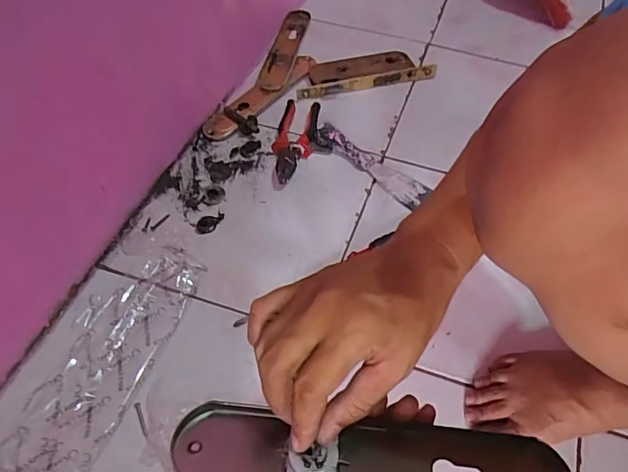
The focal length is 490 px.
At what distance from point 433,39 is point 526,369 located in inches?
24.88

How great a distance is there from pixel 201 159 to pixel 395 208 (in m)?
0.29

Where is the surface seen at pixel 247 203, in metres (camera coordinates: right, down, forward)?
(-0.089, -0.043, 0.664)

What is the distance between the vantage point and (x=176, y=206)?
2.187 feet

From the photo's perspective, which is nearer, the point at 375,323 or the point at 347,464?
the point at 375,323

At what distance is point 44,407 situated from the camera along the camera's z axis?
0.49 meters

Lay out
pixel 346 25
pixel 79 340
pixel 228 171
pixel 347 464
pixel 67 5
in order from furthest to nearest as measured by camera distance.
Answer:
pixel 346 25 → pixel 67 5 → pixel 228 171 → pixel 79 340 → pixel 347 464

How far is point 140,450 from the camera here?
48.0 centimetres

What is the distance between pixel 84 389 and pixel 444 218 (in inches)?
15.77

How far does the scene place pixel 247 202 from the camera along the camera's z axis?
665 mm

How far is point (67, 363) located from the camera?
0.52 m

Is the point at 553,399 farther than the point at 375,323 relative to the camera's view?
Yes

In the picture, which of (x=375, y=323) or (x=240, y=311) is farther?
(x=240, y=311)

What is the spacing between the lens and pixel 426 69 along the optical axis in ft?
2.69

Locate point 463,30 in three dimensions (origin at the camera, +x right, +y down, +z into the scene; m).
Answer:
(0.278, -0.379, 0.900)

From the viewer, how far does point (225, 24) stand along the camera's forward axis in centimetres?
77.9

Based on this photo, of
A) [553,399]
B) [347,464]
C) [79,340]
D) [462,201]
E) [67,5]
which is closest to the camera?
[347,464]

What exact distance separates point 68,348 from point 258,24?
58.8 centimetres

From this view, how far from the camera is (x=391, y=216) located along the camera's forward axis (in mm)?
653

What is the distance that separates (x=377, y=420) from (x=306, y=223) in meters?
0.37

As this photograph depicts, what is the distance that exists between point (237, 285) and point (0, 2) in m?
0.66

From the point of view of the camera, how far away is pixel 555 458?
30.7 cm

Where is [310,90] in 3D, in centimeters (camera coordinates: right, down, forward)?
(-0.4, -23.1, 78.2)
